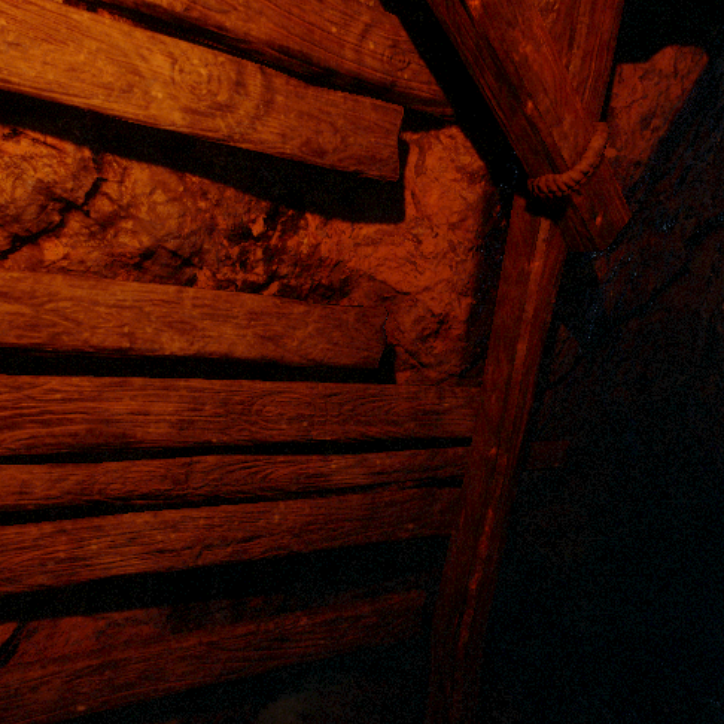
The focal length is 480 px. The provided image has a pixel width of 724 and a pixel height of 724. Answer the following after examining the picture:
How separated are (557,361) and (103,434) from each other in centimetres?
230

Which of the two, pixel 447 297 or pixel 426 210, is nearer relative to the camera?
pixel 426 210

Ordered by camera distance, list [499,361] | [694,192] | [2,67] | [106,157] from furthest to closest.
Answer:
[694,192]
[499,361]
[106,157]
[2,67]

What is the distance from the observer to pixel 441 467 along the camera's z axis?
7.10 ft

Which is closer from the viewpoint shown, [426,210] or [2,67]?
[2,67]

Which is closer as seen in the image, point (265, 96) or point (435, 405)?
point (265, 96)

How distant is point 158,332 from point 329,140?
87 cm

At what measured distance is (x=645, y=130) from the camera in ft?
7.64

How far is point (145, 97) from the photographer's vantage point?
1.43 meters

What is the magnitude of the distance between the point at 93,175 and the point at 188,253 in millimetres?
373

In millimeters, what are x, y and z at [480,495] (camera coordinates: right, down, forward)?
(503, 573, 2003)

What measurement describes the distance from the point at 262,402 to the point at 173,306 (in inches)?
18.0

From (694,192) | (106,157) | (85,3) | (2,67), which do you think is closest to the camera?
(2,67)

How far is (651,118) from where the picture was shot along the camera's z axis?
231 centimetres

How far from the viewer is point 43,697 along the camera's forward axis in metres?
1.57

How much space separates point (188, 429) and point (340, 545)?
0.83m

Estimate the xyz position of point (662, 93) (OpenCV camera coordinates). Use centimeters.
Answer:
(137, -121, 227)

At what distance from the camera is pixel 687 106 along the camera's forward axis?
2.36m

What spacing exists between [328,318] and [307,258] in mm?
417

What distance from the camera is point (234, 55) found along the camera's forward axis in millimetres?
1651

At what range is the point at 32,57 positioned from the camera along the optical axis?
130 cm

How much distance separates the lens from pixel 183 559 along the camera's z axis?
1.71 metres

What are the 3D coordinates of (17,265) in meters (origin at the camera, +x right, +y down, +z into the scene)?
(-1.11, -0.30, 1.55)
